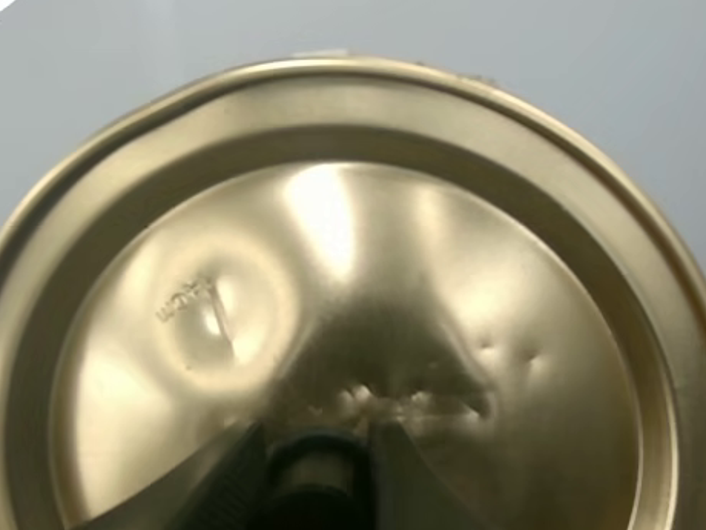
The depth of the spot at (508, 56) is 34.3 centimeters.
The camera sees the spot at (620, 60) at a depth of 34.4 centimeters.
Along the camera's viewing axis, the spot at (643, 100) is 35.0 centimeters out.
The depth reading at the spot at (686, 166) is 36.4 centimeters.
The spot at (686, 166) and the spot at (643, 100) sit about 5.2 centimeters from each other.
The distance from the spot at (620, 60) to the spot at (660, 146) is 5.8 centimeters.
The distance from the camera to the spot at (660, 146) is 35.8 centimeters.
